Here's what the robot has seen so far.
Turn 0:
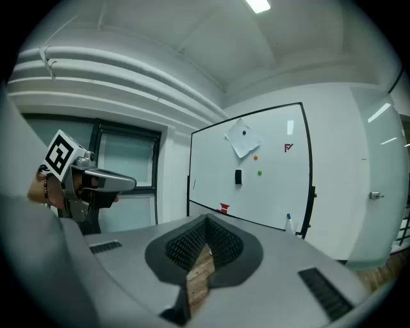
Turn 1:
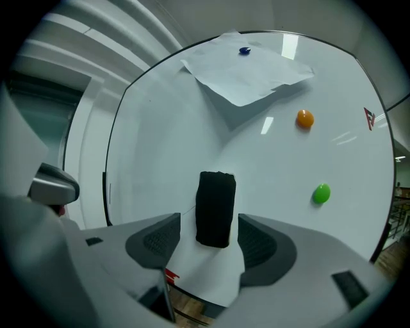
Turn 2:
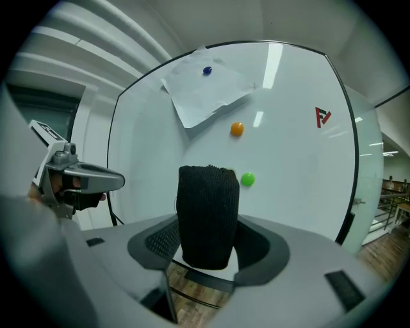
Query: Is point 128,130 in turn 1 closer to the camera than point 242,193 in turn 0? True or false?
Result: True
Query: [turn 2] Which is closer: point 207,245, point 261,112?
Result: Point 207,245
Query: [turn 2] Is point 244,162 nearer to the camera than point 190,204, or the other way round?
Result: Point 190,204
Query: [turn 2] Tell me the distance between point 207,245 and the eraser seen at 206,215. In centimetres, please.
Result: 3.4 cm
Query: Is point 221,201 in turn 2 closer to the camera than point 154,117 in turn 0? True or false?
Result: True
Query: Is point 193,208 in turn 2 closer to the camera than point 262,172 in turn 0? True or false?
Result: True
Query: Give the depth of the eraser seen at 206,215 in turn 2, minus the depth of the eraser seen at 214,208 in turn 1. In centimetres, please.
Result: -4.4 cm
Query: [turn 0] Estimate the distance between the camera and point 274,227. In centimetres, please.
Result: 52.4 cm
